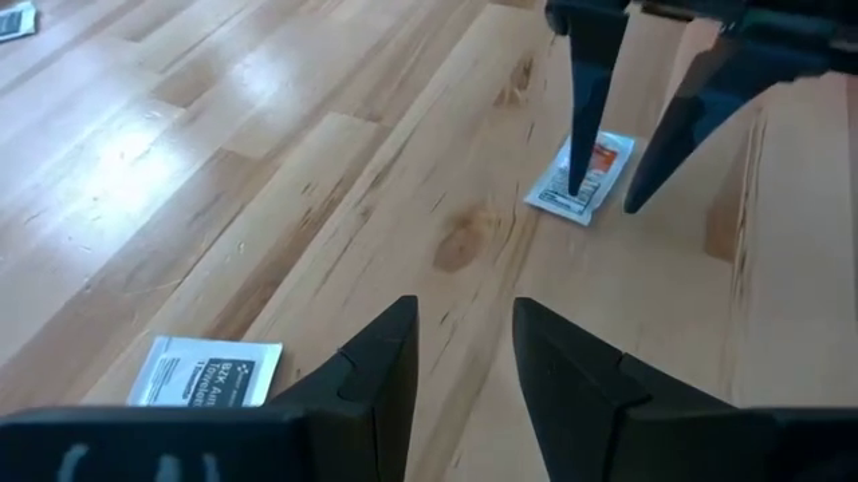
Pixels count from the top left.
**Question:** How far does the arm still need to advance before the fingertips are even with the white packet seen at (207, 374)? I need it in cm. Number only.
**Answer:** 4.8

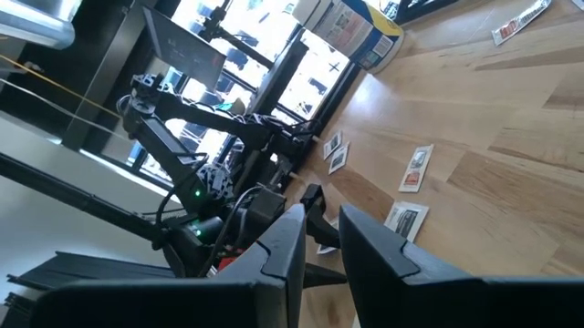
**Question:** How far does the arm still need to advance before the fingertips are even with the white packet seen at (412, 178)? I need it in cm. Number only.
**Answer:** 22.1

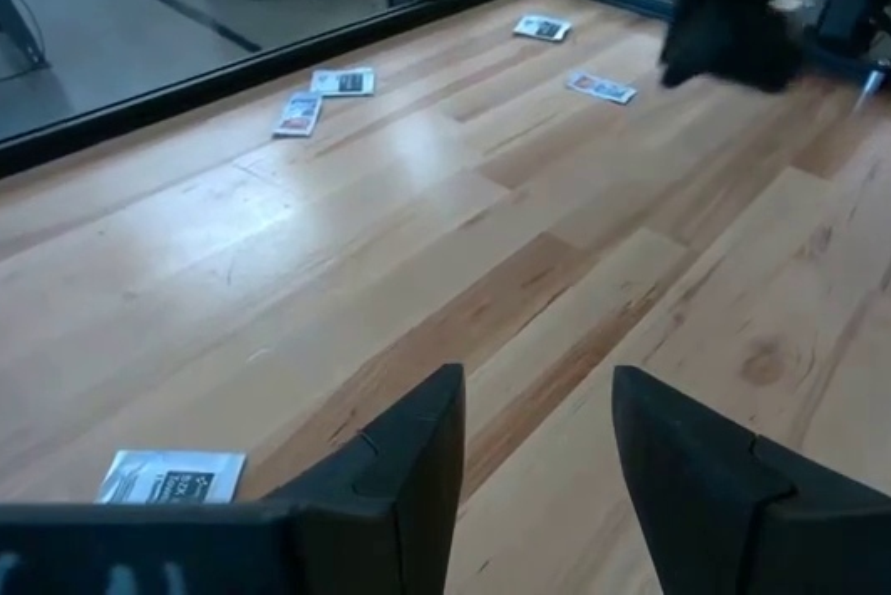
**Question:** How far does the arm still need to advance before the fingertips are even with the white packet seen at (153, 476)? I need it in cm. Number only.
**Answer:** 9.3

